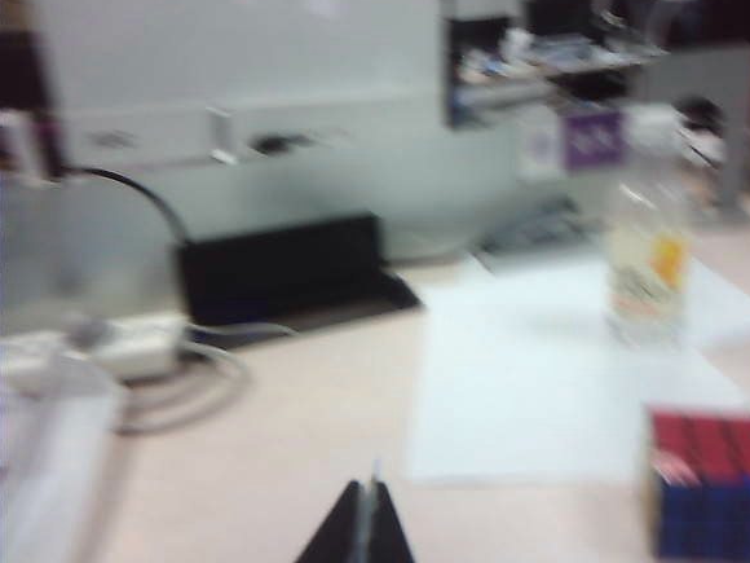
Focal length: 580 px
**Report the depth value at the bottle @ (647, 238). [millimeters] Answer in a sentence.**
The bottle @ (647, 238) sits 468 mm from the camera.

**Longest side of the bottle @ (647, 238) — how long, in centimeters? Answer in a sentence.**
At its longest, the bottle @ (647, 238) measures roughly 19.1 cm.

